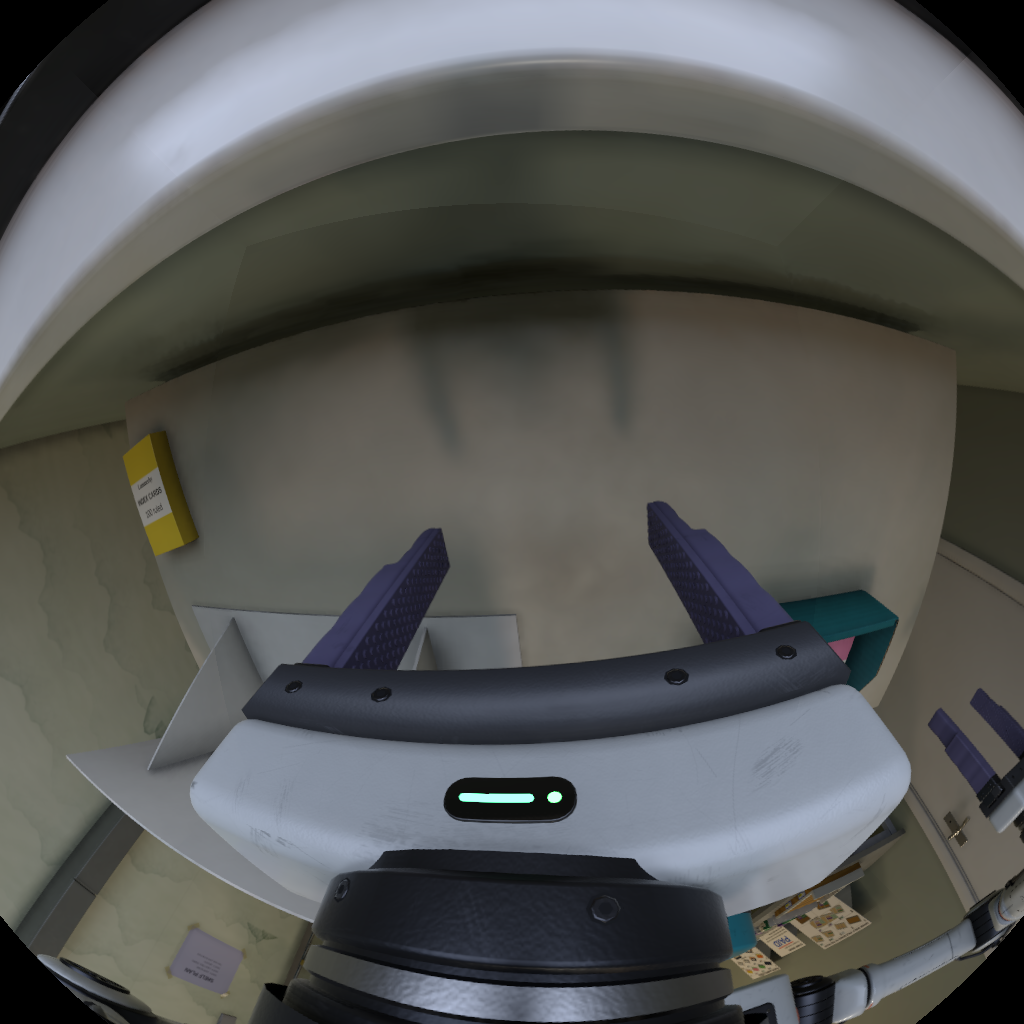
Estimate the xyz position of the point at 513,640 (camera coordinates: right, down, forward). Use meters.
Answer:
(0.001, 0.115, 0.338)

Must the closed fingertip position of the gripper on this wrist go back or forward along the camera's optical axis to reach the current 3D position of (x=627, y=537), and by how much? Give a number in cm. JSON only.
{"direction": "forward", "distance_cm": 9.8}

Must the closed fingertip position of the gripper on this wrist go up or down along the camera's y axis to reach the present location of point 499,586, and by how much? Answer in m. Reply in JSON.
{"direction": "down", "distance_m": 0.050}

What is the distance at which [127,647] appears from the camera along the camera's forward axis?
57.1 centimetres

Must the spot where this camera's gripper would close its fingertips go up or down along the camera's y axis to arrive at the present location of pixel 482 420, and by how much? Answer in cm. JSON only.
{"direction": "up", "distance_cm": 8.1}

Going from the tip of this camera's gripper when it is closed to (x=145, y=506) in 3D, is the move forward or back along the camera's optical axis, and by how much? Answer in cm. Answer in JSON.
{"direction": "forward", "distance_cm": 10.9}

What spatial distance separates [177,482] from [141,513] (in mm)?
76

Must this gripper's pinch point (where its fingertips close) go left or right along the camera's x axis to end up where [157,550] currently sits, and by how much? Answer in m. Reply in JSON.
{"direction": "left", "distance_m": 0.440}

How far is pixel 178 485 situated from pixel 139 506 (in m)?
0.074

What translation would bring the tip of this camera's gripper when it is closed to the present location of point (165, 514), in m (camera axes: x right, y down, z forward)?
(-0.400, -0.010, 0.108)

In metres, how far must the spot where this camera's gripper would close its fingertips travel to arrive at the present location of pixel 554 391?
0.124

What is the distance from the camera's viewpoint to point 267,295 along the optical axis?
235 mm

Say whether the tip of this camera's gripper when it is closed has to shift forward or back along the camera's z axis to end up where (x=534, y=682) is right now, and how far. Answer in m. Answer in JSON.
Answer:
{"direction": "back", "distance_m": 0.136}

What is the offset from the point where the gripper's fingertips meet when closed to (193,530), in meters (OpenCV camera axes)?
(-0.376, 0.008, 0.133)

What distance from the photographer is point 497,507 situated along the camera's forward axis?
30.7 centimetres

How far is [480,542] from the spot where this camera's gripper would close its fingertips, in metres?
0.118

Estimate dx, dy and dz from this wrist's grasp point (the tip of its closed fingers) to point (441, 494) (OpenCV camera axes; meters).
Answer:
(-0.074, -0.027, 0.101)

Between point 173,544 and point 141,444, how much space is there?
0.394ft

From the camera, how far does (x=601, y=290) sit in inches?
9.91

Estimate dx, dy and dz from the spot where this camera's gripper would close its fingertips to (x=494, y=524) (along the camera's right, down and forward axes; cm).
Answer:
(-3.2, -0.3, 10.4)
